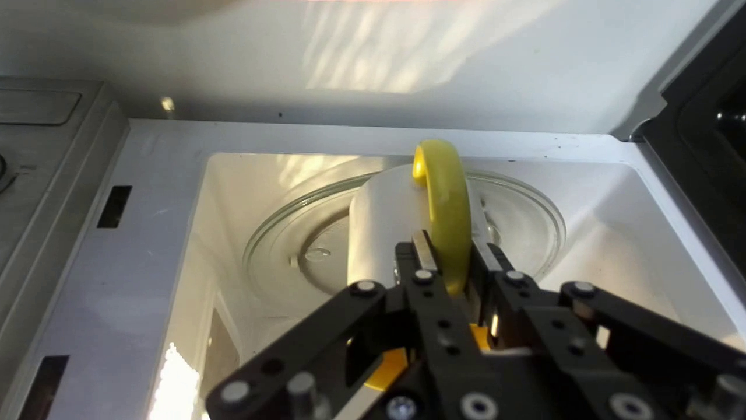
the yellow handle at (436, 170) width (real): 0.6in
the yellow handle at (436, 170) size along longest axis: 2.4in
